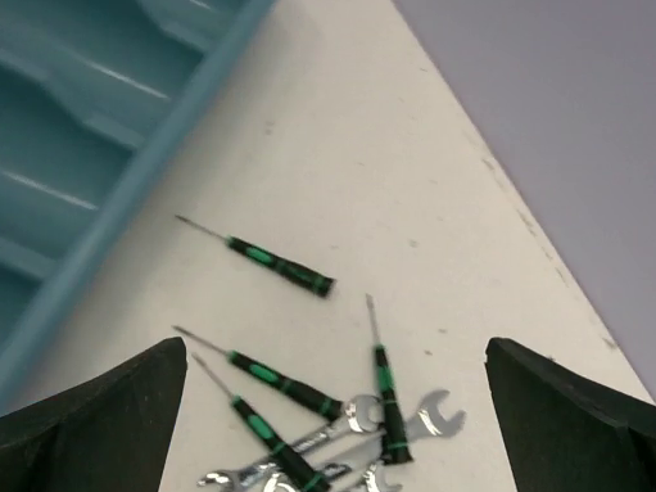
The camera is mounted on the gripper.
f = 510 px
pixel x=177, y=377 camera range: 14.1 cm
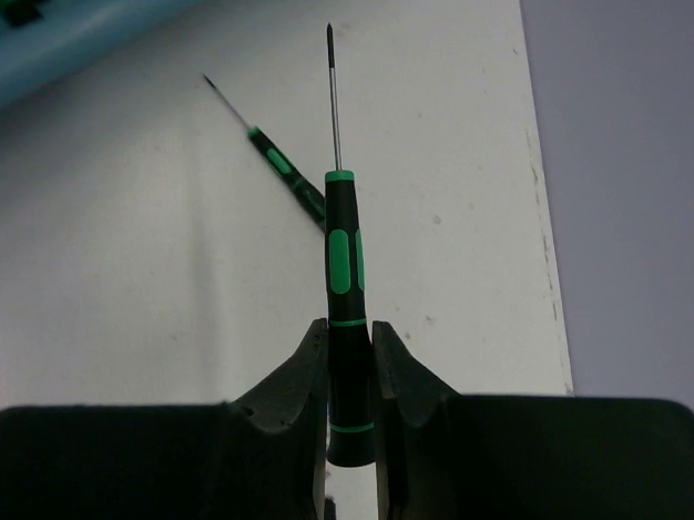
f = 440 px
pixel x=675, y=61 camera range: 36.4 cm
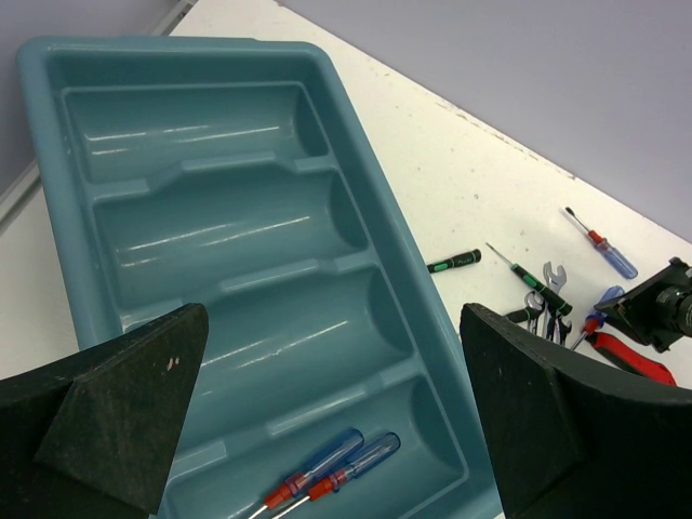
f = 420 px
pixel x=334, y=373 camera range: 42.1 cm
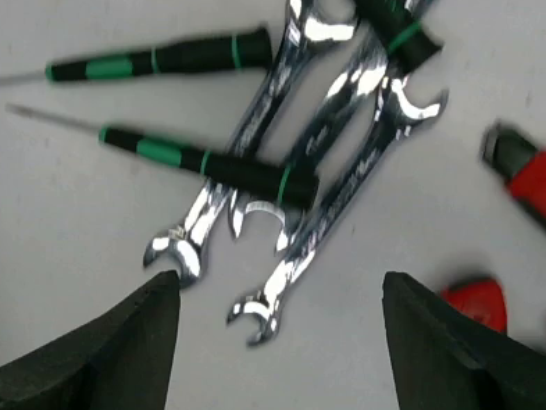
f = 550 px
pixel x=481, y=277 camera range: 24.6 cm
